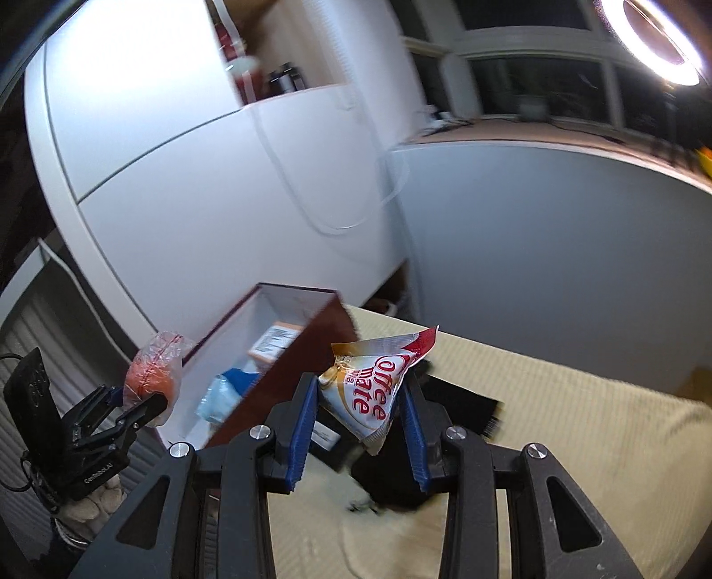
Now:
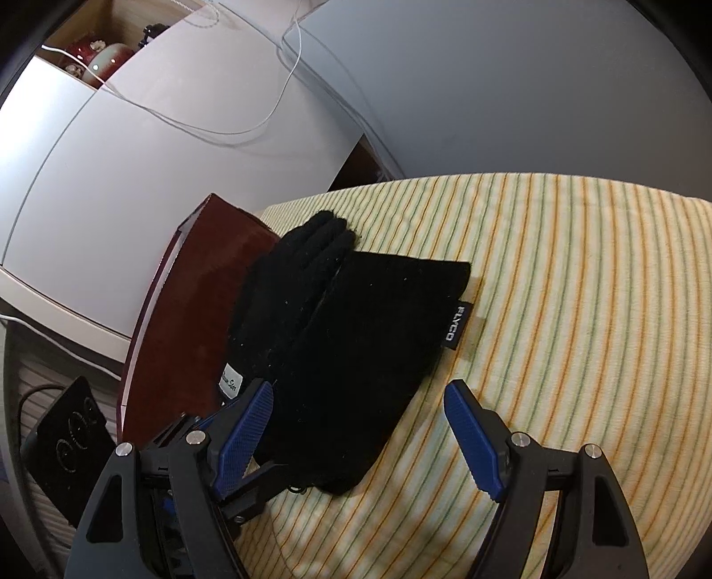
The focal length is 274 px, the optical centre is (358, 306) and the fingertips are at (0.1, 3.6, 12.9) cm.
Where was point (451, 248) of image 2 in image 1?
[487, 388]
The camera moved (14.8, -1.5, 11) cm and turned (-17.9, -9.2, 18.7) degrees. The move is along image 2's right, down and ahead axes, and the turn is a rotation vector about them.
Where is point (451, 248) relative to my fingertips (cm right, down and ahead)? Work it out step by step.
Match in image 1: (487, 388)
Lens distortion: too large to triangulate
Depth by eye: about 15.1 cm
Right of the camera: about 5.5 cm
Down from the camera: about -3.4 cm
Offset = (right, down, depth) - fingertips = (5.5, -3.4, 15.1) - (0.1, 3.6, 12.9) = (5.4, -7.0, 2.2) cm
Would closing now pinch that exact spot? no
